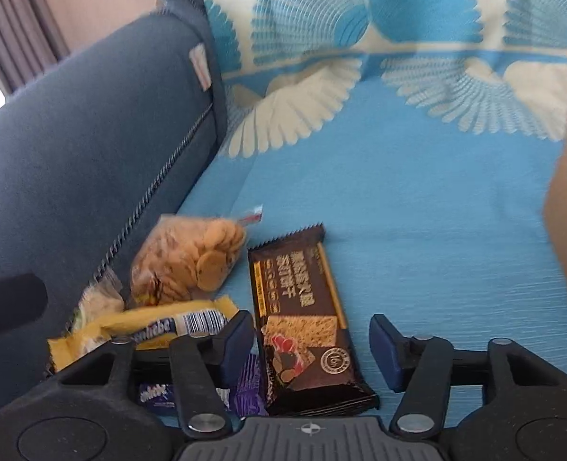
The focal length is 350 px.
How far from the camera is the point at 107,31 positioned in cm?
62.9

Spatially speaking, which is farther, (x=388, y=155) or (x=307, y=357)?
(x=388, y=155)

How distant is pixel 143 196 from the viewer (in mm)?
286

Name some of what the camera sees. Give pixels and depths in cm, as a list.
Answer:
- dark brown biscuit pack (306,322): 17.8 cm
- blue patterned cloth (434,213): 22.3 cm

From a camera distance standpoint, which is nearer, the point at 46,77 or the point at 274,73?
the point at 46,77

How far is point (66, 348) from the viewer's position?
159 millimetres

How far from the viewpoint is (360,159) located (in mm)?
284

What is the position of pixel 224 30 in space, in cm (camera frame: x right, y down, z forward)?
(-7.6, -24.6, 38.5)

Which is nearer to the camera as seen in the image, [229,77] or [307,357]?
[307,357]

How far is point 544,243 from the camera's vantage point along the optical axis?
180mm

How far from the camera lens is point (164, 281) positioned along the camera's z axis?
0.666 ft

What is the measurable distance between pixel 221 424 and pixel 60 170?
0.22m

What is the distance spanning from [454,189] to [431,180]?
1.9 cm

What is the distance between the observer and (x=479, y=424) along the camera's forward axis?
5.0 centimetres

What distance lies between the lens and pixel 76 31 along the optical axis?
631mm

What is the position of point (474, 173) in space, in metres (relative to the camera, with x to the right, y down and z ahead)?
(0.144, -0.044, 0.238)

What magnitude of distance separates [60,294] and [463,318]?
244 millimetres

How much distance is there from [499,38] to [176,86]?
0.36 metres
